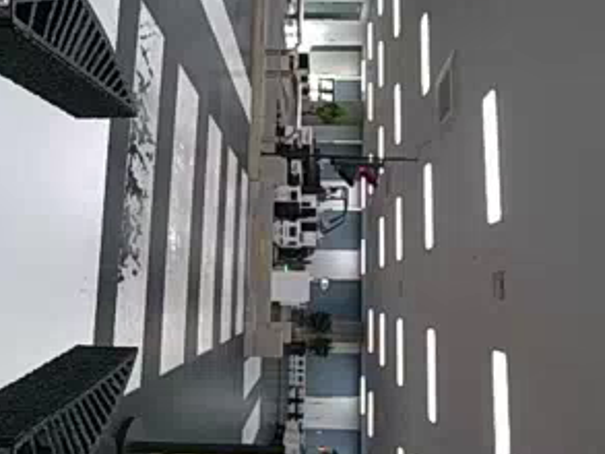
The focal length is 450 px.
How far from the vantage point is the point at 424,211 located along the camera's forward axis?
22.620 feet

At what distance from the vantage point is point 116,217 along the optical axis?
7.670ft

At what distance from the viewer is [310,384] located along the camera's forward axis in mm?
14039

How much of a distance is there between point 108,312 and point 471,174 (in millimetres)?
3956

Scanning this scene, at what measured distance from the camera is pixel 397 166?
9.110 metres

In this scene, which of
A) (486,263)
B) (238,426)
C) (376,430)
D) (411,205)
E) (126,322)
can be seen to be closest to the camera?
(126,322)

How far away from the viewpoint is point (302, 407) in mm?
14014

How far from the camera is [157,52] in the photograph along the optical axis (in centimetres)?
286.6

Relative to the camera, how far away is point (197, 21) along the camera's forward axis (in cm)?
377.4

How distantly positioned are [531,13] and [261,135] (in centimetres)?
419.0

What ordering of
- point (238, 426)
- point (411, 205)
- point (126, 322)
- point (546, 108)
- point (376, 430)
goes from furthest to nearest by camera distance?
point (376, 430) > point (411, 205) > point (238, 426) > point (546, 108) > point (126, 322)

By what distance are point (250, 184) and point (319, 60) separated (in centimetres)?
721.4

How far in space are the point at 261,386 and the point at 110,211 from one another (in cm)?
701.9

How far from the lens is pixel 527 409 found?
11.250 feet

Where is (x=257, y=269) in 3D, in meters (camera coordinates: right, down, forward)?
(-0.719, 0.669, 7.087)

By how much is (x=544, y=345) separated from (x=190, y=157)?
304.6cm

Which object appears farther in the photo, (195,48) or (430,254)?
(430,254)

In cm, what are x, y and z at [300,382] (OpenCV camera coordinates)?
(-6.9, 490.8, 1406.9)

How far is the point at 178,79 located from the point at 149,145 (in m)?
0.800

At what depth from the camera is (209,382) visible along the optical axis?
439.5 cm

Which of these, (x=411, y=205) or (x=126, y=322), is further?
(x=411, y=205)

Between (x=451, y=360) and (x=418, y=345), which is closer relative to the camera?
(x=451, y=360)

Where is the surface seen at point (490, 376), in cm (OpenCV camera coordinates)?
(175.0, 139.7, 417.9)
